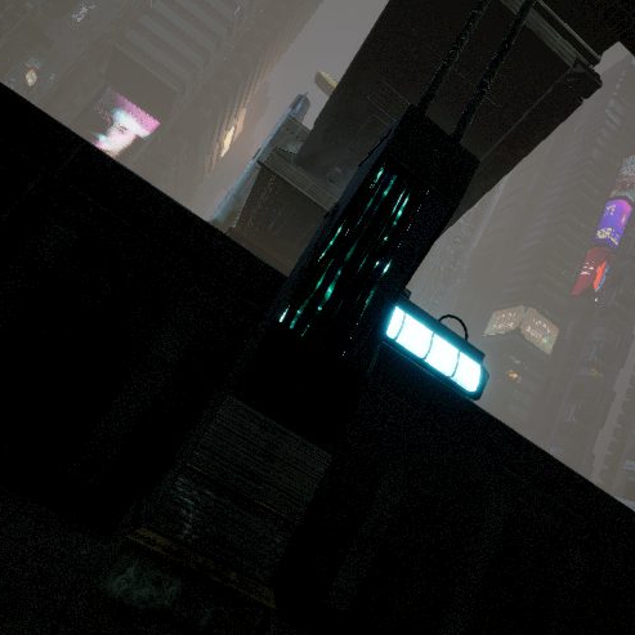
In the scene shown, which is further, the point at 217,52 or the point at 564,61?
the point at 217,52

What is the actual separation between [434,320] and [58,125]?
9.97 ft

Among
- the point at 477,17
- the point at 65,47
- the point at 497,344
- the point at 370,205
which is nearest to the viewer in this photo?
the point at 370,205

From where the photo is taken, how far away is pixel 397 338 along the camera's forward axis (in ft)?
10.6

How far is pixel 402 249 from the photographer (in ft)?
9.52

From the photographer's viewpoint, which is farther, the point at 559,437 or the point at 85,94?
the point at 559,437

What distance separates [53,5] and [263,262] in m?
77.1

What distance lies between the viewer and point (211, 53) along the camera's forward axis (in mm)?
57499

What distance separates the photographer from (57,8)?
5705 centimetres

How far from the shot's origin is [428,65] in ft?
34.2

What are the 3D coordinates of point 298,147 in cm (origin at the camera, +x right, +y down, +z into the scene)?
(-63, -520, 1277)

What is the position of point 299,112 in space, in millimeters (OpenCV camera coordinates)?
(-898, -9483, 19383)

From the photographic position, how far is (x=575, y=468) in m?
69.6

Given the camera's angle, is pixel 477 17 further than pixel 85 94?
No

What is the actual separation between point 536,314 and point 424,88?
3110 inches

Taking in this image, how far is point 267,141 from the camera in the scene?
18711mm

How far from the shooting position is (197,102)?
2427 inches

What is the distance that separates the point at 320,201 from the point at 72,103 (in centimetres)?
5984

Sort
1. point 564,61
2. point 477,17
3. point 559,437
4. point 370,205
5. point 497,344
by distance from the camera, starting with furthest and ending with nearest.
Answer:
point 497,344, point 559,437, point 564,61, point 477,17, point 370,205

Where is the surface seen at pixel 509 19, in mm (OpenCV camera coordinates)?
(4222, -6594, 9595)

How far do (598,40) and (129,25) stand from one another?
70.0 m

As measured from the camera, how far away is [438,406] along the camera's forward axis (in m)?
3.33

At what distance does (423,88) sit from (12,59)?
213 ft
